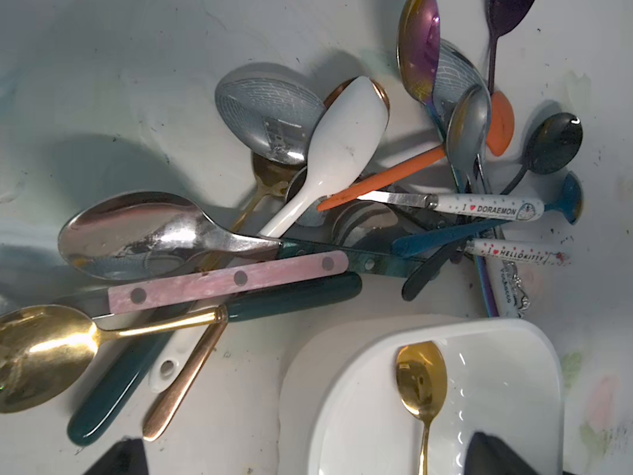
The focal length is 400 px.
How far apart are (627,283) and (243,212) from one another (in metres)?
0.372

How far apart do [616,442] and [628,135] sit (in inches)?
10.55

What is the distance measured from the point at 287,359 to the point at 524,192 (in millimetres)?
213

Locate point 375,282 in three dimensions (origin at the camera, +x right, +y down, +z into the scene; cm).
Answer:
(3.7, 2.6, 25.4)

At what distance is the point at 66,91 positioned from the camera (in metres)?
0.170

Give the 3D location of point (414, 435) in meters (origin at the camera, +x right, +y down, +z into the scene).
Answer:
(0.065, 0.122, 0.272)

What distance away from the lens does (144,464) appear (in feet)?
0.315

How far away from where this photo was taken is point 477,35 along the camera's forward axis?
0.272m

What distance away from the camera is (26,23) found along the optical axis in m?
0.161

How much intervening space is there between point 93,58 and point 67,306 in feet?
0.336

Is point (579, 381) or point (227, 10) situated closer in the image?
point (227, 10)

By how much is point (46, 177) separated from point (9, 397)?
0.083 metres

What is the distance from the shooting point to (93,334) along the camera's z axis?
17.0 centimetres

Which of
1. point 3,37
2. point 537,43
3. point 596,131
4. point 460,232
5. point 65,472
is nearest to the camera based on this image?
point 3,37

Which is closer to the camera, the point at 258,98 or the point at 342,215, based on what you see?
the point at 258,98

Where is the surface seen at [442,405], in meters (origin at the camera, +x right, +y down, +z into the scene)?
(0.079, 0.098, 0.257)

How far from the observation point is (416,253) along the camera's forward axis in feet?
0.774

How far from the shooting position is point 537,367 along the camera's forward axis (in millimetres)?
223

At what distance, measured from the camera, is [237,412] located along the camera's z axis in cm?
22.0

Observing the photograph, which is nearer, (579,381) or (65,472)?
(65,472)

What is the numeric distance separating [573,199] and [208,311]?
0.278 m

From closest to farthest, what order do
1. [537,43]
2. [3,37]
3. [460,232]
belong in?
[3,37], [460,232], [537,43]

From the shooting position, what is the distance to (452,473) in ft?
0.928
